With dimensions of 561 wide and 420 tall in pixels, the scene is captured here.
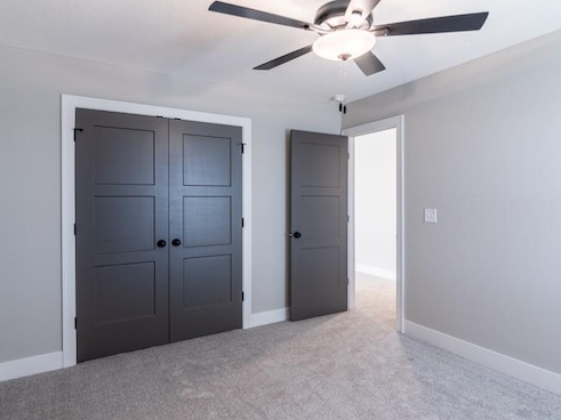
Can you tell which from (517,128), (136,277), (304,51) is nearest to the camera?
(304,51)

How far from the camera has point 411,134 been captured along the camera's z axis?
355cm

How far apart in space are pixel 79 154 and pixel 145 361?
5.77ft

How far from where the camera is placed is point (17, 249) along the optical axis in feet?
9.42

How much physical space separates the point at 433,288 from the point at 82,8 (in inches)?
135

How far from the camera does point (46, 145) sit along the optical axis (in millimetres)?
2966

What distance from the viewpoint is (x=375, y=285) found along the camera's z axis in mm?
5644

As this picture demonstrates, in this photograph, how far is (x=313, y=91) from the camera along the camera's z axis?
3.94 m

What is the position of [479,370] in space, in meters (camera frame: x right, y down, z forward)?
(1.56, 1.26, 2.79)

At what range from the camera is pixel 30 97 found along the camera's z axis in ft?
9.58

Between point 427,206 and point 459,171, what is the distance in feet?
1.45

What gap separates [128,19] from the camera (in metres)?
2.45

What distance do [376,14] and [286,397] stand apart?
2.53 meters

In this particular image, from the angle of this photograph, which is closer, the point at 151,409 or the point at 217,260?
the point at 151,409

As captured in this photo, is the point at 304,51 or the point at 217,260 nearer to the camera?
the point at 304,51

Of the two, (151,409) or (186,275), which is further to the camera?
(186,275)

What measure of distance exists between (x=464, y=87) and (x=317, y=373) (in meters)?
2.64

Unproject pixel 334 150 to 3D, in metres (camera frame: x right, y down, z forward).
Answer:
(0.63, -0.69, 4.25)

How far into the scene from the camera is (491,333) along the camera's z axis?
2.85 m

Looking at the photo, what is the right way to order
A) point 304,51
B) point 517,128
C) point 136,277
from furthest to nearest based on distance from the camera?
1. point 136,277
2. point 517,128
3. point 304,51

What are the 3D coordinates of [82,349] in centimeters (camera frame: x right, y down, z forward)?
(-160, 114, 306)

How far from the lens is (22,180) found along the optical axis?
289 cm

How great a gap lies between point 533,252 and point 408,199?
1220 mm
